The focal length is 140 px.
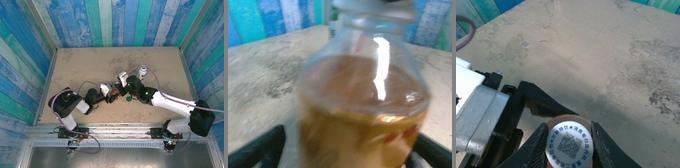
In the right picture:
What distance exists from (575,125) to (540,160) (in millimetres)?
28

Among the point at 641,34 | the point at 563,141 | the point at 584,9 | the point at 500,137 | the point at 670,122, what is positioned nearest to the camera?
the point at 563,141

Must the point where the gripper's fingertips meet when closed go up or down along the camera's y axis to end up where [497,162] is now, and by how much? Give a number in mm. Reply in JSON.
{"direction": "down", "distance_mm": 47}

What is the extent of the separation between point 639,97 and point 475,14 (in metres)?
0.631

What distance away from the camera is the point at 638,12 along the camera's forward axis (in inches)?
17.60

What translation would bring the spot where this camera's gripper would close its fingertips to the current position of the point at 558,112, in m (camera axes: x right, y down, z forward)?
(-0.014, 0.003, 0.071)

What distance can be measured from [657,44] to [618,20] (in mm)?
145

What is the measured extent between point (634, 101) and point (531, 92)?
221mm

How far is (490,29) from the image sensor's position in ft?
1.584

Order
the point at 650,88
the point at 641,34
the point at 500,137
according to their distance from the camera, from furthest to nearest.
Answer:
the point at 641,34
the point at 650,88
the point at 500,137

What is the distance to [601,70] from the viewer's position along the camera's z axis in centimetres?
33.8

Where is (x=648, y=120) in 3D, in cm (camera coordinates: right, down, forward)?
(15.6, 7.2, 26.3)

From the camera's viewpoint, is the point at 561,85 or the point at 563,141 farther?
the point at 561,85

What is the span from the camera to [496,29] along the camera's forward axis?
478 millimetres

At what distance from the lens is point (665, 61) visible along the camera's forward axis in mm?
333

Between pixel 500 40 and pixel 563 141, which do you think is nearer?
pixel 563 141

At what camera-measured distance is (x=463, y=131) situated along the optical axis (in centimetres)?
7.9

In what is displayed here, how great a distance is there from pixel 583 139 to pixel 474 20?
64.8cm

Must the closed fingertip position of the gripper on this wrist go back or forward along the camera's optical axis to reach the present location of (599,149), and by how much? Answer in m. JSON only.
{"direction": "back", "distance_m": 0.020}

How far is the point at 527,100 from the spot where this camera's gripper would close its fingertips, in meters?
0.087

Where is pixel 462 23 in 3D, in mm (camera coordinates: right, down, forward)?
(-395, -222, 508)

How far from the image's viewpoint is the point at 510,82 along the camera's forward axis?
1.140 ft

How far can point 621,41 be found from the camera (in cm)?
38.2

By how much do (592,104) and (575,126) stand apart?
0.704 feet

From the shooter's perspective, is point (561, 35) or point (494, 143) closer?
point (494, 143)

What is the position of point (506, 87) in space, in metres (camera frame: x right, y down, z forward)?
(-0.077, 0.005, 0.169)

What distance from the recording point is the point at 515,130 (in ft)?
0.583
